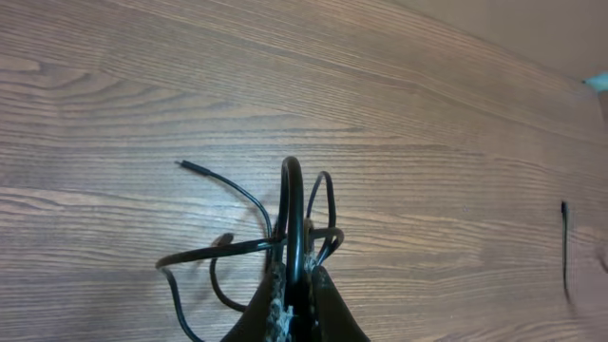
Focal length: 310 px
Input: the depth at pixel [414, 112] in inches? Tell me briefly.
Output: 20 in from the camera.
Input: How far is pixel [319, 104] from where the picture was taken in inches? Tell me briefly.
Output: Somewhere near 17 in.
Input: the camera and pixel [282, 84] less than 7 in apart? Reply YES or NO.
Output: NO
